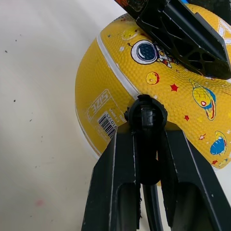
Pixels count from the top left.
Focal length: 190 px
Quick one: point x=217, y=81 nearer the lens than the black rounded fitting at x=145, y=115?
no

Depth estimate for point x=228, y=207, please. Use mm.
Maybe 54 millimeters.

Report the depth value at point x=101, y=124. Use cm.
It's about 12.3 centimeters away.

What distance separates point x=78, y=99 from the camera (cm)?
13.7 centimeters.

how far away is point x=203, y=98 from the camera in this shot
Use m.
Maybe 0.112 meters.

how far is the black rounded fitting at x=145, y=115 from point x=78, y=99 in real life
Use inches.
Approximately 2.6 inches.

